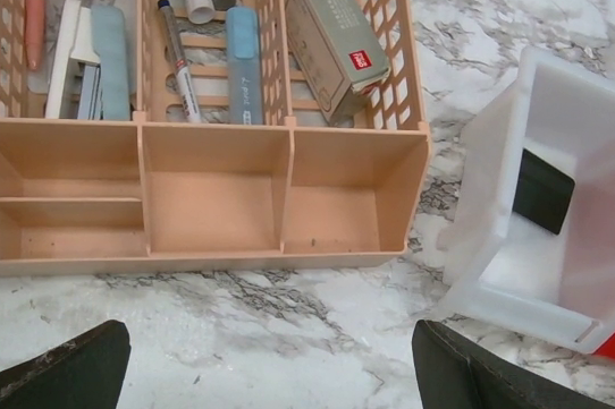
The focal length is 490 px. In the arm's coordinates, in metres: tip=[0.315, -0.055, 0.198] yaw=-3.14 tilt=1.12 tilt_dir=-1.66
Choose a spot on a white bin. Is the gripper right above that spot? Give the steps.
White bin: pixel (557, 287)
Spot straight below the gripper: (227, 363)
Offset right in the picture: about 0.254 m
Offset up in the picture: about 0.061 m
Picture right, in the arm's axes = (cos(yaw), sin(yaw)) = (cos(-3.14), sin(-3.14)) = (-1.000, -0.002)
Picture up, in the arm's axes = (-sin(yaw), cos(yaw)) = (0.002, -1.000)
Move = offset right * picture right + offset up * picture up = 0.254 * (-1.000, -0.002) + 0.061 * (0.002, -1.000) = (-0.254, -0.062) m
Target = tip + move = (0.315, -0.055) + (-0.254, -0.062) = (0.061, -0.117) m
Distance to move = sqrt((-0.254)^2 + (-0.062)^2) = 0.261 m
Lined up (within 0.02 m)? 0.261 >= 0.02, so no
